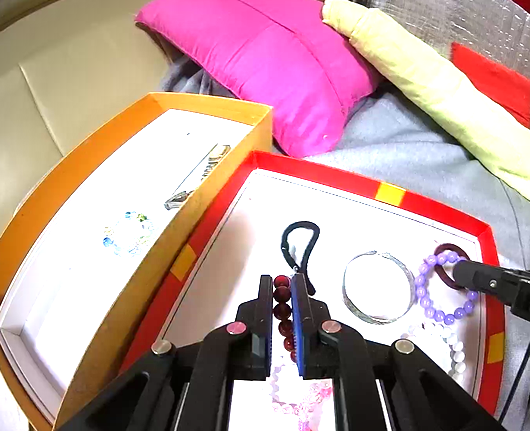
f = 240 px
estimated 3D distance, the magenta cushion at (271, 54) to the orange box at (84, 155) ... 26.1 cm
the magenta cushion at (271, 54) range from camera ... 25.3 cm
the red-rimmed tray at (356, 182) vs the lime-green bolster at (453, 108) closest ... the red-rimmed tray
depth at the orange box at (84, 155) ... 22.1 cm
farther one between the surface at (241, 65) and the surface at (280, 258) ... the surface at (241, 65)
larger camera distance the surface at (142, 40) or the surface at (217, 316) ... the surface at (142, 40)
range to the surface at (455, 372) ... 10.7 cm
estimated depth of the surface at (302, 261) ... 18.1 cm
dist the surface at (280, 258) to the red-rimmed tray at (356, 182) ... 9.8 cm
